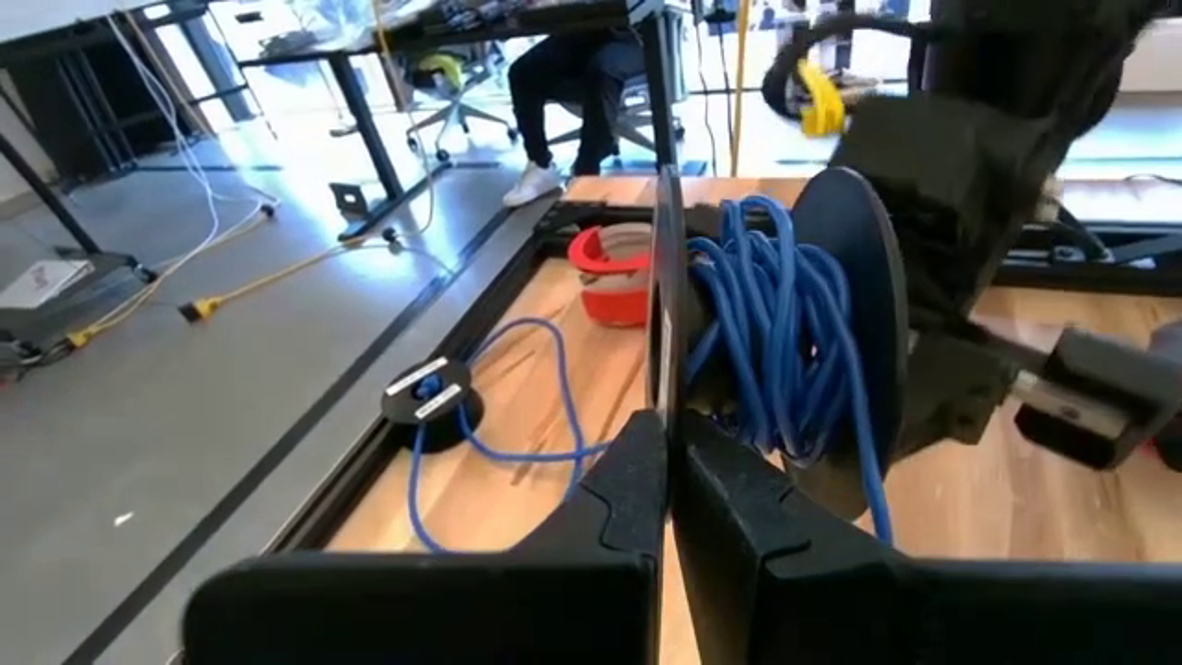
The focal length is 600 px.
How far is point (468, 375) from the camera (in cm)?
45.1
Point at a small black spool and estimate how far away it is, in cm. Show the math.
Location: (412, 409)
Endpoints: (410, 429), (469, 370)
Size in pixels = √((469 − 410)² + (429 − 370)²) = 83 px
Real size ≈ 6.1 cm
Distance from the camera = focal length × real size / size in pixels = 600 × 6.1 / 83 = 44.1 cm
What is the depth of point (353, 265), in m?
2.70
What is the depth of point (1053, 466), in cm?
34.0
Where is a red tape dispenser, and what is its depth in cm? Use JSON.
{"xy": [597, 259], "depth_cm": 52.6}
